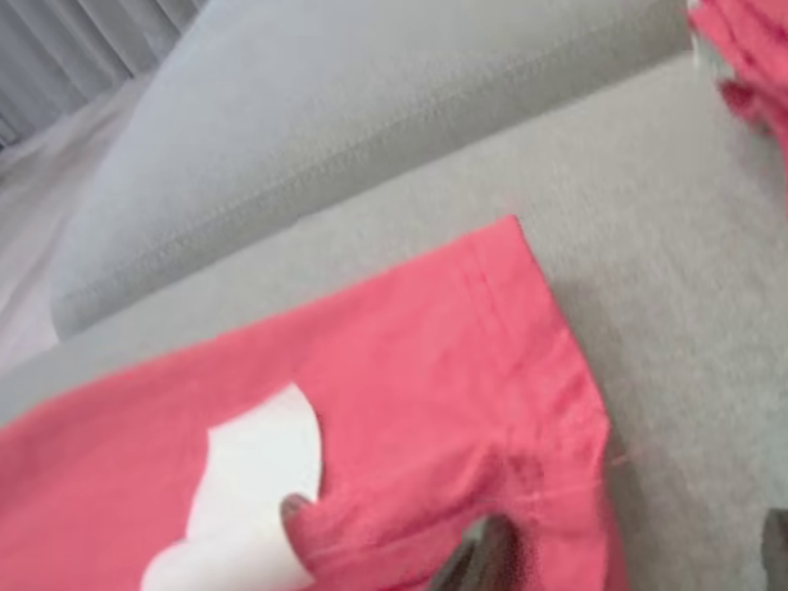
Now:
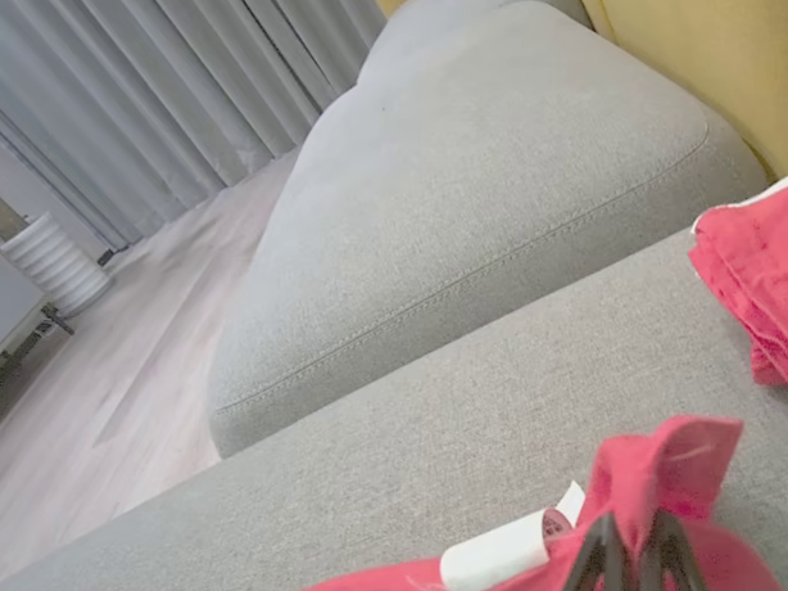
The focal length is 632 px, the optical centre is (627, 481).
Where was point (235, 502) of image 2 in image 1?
[19, 403]
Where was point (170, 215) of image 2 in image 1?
[68, 106]
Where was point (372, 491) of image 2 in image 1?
hidden
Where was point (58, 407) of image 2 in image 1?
out of view
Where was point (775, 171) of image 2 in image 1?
hidden
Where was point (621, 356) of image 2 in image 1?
[576, 197]
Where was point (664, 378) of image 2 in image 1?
[640, 222]
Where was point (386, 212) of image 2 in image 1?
[282, 58]
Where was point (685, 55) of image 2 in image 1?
out of view
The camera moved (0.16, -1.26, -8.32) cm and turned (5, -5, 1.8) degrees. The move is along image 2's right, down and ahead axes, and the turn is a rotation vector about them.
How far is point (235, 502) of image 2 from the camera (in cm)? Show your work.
Same point in image 1: (19, 403)
Lens distortion: too large to triangulate
Estimated depth ≈ 32.5 cm
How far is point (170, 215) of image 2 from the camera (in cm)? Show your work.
Same point in image 1: (68, 106)
Lens distortion: too large to triangulate
Estimated depth ≈ 316.4 cm
